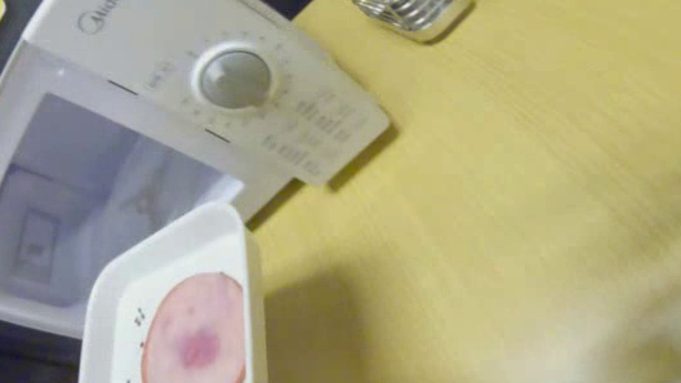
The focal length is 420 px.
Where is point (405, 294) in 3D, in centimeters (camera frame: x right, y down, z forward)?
(4.4, 7.4, 25.9)

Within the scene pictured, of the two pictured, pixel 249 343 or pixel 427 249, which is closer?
pixel 249 343

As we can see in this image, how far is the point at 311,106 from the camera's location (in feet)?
0.879

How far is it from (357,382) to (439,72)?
0.270m

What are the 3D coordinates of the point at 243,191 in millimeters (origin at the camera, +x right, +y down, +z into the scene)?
(-81, 0, 341)

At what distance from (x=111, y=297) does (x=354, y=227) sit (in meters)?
0.187

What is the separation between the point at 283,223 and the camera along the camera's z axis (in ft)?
1.177

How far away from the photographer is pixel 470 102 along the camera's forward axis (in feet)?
0.959

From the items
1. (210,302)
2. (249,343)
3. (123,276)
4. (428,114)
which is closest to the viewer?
(249,343)

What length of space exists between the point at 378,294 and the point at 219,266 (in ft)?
0.376

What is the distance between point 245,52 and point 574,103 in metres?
0.211

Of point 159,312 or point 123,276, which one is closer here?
point 159,312

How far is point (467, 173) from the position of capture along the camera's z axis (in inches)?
10.67

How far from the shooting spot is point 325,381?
259mm

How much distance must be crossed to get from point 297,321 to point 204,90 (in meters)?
0.201

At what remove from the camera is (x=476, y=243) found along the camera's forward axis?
245mm

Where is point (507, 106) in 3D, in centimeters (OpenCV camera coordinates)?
(12.0, -6.9, 27.1)

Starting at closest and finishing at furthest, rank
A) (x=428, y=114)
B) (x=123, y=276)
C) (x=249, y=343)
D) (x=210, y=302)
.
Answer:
(x=249, y=343) < (x=210, y=302) < (x=123, y=276) < (x=428, y=114)

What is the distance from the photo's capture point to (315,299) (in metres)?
0.301

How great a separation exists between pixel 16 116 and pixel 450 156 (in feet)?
0.978

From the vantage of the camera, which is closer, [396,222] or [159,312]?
[159,312]

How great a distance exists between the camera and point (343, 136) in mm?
297

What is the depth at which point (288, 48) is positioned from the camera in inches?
9.14
